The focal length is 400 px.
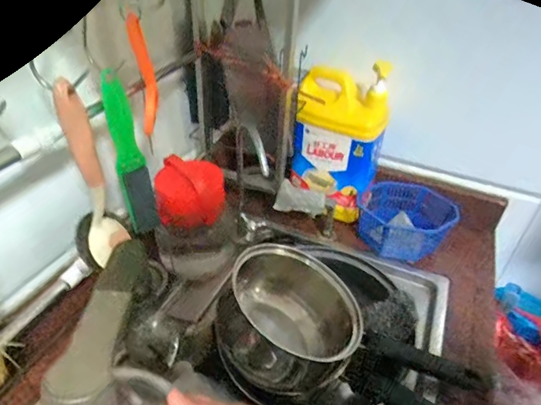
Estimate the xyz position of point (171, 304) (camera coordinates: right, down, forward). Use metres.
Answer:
(-0.146, 0.151, 0.598)

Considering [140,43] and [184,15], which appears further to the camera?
[184,15]

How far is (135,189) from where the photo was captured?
0.503 meters

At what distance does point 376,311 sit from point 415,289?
0.106 m

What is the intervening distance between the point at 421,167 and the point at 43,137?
631 millimetres

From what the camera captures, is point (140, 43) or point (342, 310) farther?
point (342, 310)

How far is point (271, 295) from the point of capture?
0.588 metres

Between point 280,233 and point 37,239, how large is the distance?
38.3 centimetres

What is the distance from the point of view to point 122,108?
451 millimetres

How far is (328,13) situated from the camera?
2.851 feet

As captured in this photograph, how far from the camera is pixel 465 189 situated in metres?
0.744

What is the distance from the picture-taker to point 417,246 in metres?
0.677

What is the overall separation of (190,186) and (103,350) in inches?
10.49

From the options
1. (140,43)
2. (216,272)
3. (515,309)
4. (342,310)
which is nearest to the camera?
(140,43)

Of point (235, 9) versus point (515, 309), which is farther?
point (515, 309)

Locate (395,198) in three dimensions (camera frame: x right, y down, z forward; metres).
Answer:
(0.230, -0.007, 0.743)

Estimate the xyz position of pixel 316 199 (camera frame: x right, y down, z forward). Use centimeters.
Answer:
(7.7, -0.5, 66.5)

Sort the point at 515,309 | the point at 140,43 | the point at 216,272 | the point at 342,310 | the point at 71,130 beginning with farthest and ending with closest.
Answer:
the point at 515,309 → the point at 216,272 → the point at 342,310 → the point at 140,43 → the point at 71,130

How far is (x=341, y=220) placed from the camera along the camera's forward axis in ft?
2.474

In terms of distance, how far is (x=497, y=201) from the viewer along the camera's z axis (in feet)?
2.431

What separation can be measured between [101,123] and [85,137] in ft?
0.229

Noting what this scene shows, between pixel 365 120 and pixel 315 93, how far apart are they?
0.108 meters

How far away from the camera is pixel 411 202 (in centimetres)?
73.6
